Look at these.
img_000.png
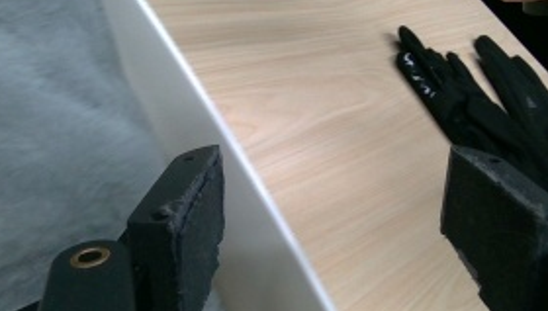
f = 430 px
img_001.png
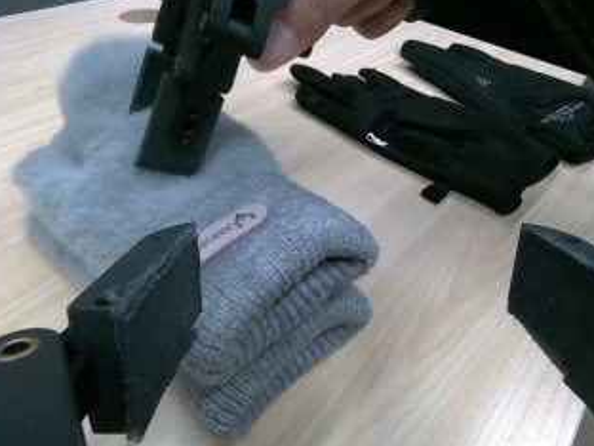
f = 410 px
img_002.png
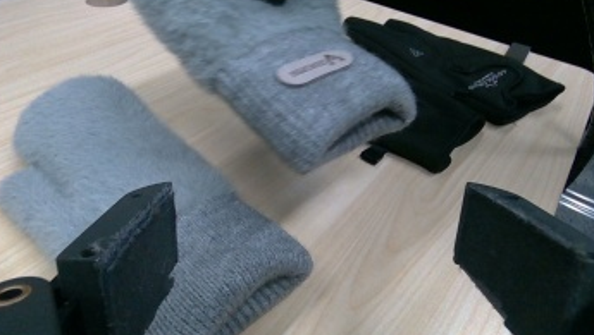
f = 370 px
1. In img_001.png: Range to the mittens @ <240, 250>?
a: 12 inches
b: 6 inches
b
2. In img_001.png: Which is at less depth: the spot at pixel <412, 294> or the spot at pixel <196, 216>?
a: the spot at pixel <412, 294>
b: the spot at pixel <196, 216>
b
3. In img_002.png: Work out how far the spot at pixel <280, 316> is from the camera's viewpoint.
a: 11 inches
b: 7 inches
b
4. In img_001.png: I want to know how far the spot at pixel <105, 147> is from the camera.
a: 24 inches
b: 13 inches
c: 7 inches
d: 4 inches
c
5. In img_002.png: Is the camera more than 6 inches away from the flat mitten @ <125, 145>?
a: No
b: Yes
b
